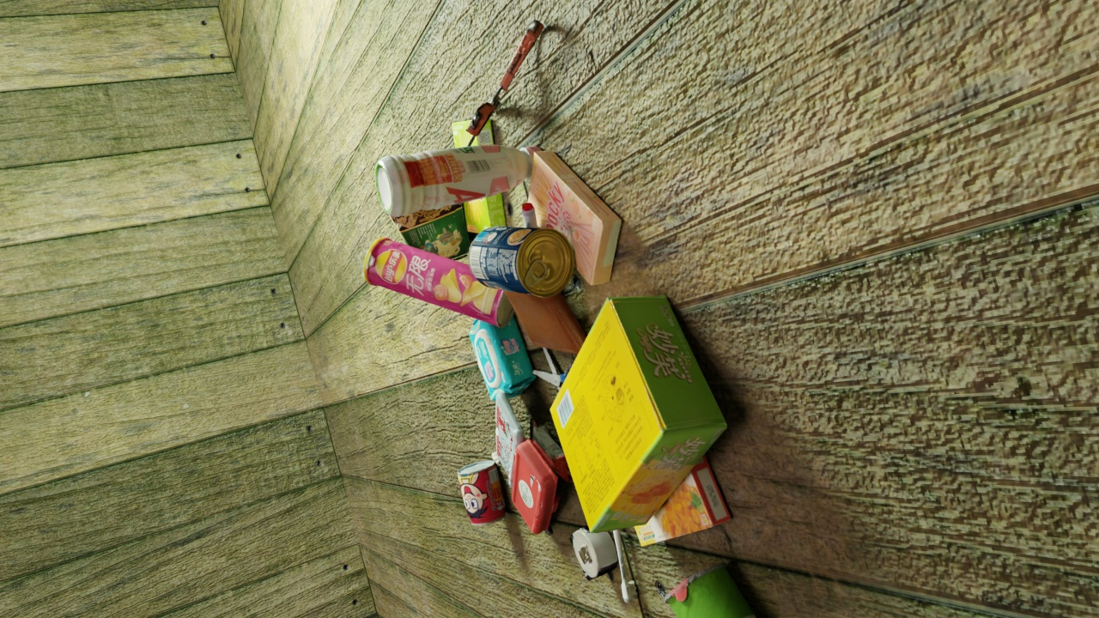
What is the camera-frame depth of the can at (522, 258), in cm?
89.4
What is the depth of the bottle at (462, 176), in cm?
90.8
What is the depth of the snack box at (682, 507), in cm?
83.3
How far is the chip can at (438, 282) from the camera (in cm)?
108.9
